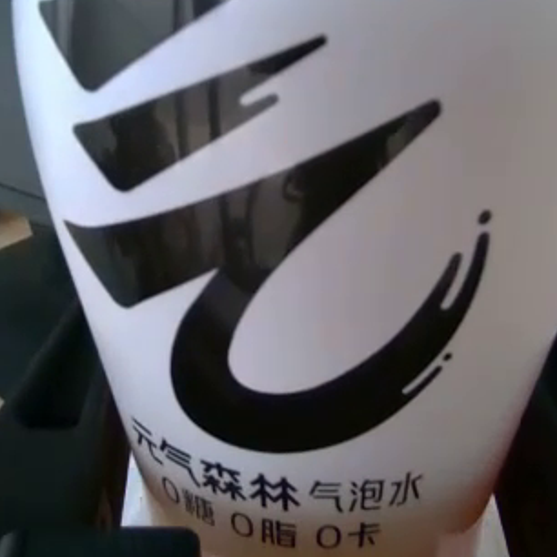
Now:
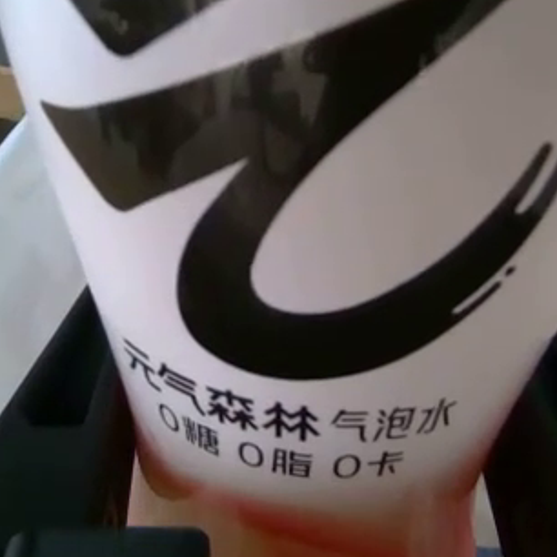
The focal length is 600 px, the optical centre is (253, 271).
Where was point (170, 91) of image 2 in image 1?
moved
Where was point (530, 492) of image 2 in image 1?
on the gripper
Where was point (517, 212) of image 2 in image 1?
on the gripper
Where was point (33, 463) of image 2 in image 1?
on the gripper
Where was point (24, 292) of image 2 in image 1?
hidden
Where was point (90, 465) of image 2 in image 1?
on the gripper
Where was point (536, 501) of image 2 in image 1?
on the gripper
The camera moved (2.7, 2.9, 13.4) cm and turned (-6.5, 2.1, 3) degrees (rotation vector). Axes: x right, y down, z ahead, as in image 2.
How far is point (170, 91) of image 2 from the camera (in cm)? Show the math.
Match in image 1: it moved, so can't triangulate
Estimated depth ≈ 4.8 cm
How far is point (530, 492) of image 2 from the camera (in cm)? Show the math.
Match in image 1: it moves with the camera, so can't triangulate
Estimated depth ≈ 8.1 cm
